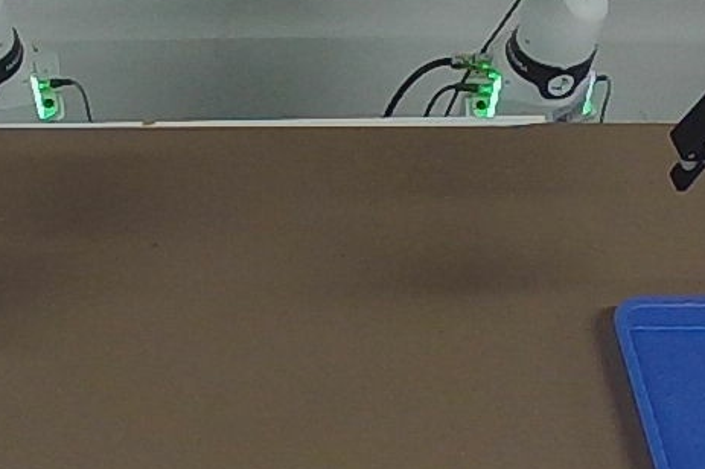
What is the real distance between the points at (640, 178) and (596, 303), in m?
0.216
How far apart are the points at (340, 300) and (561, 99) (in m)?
0.516
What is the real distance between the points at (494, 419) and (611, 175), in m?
0.406
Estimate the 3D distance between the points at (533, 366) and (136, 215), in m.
0.505
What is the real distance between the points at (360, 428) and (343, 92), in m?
1.197
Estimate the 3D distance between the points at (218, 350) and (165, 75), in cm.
107.6
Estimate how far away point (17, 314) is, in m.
1.066
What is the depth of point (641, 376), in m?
1.003
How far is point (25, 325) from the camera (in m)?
1.056
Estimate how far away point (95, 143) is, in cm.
122.5
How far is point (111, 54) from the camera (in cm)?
191.7
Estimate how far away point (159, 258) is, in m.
1.115
